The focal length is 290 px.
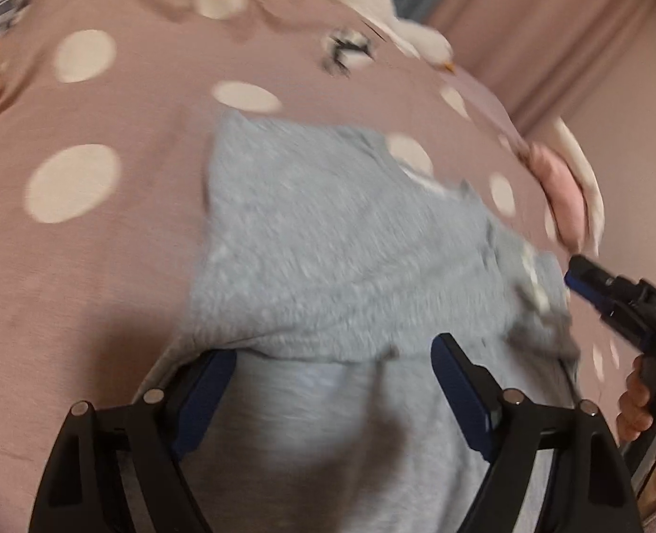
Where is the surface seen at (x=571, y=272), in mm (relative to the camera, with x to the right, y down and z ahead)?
(177, 6, 157)

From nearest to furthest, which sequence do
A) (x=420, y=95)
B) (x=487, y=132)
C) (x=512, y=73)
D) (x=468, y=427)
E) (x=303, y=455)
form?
(x=468, y=427), (x=303, y=455), (x=420, y=95), (x=487, y=132), (x=512, y=73)

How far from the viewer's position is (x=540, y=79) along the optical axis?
34.06 inches

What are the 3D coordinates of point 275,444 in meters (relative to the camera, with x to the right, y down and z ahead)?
(-0.024, 0.078, 0.109)

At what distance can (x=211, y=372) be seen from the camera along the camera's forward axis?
94 millimetres

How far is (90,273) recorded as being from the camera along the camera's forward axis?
11.2 centimetres

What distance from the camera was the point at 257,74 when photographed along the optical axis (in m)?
0.275

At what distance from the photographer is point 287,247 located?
15.1 centimetres

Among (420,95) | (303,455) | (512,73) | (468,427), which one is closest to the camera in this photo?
(468,427)

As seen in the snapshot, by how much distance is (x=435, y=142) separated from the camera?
354 mm

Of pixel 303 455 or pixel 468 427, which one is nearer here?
pixel 468 427

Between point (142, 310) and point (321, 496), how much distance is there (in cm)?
11.8

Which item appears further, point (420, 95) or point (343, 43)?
point (420, 95)

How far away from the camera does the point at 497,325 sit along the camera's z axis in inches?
7.96

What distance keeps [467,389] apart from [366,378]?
7.1 centimetres

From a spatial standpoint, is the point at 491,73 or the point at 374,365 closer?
the point at 374,365

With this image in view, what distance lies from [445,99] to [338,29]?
211mm

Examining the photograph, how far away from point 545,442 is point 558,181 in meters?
0.574

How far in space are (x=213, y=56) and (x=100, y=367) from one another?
1.079 feet

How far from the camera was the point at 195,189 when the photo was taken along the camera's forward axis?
0.164m

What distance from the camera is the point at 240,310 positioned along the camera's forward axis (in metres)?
0.123

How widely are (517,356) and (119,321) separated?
0.285m

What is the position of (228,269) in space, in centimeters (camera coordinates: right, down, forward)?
(-4.7, 0.1, 13.3)
